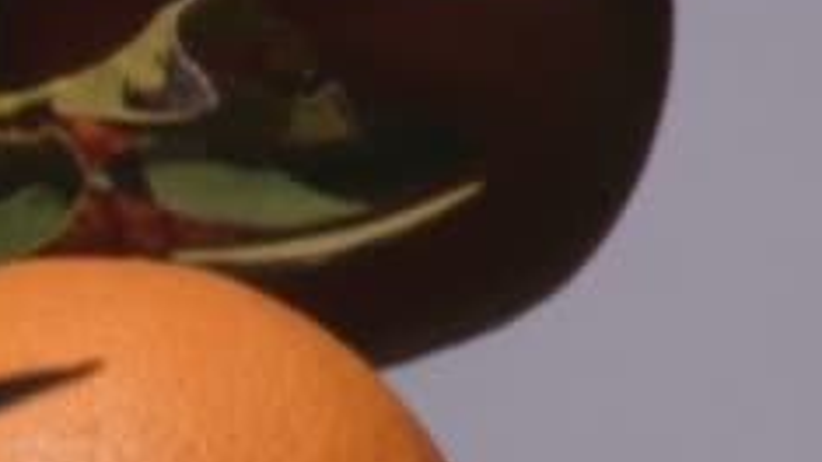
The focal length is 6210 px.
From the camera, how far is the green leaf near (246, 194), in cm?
60.2 cm
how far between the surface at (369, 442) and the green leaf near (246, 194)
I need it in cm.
2.7 cm
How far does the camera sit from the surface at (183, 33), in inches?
23.4 in
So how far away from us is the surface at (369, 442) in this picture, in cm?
59.7 cm
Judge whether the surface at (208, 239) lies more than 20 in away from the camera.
yes
